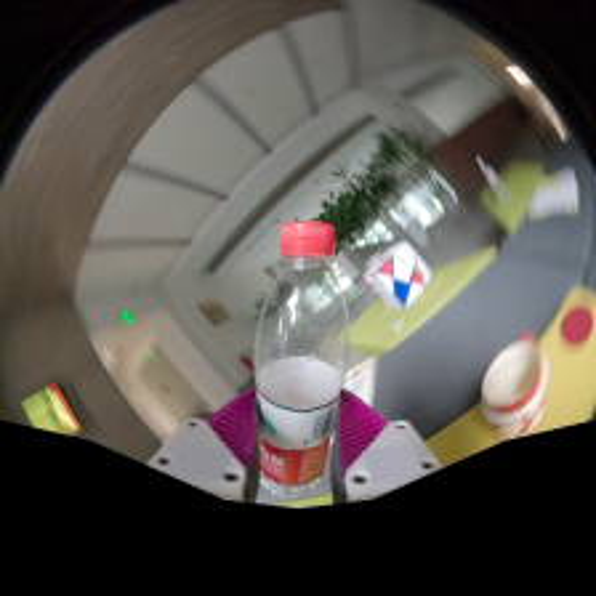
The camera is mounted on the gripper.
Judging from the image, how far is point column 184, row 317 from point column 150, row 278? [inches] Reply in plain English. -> Measured in 3D, the distance from point column 184, row 317 to point column 150, row 278 is 47.3 in.
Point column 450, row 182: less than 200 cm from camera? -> No.
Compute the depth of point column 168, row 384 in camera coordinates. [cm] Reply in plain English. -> The distance from the camera to point column 168, row 384 is 352.0 cm.
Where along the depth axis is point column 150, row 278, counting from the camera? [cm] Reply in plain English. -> In camera coordinates, point column 150, row 278 has a depth of 408.2 cm.
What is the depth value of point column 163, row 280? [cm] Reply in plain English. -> Point column 163, row 280 lies at roughly 461.5 cm from the camera.
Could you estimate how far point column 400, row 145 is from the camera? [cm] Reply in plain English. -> The distance from the camera to point column 400, row 145 is 305.4 cm.
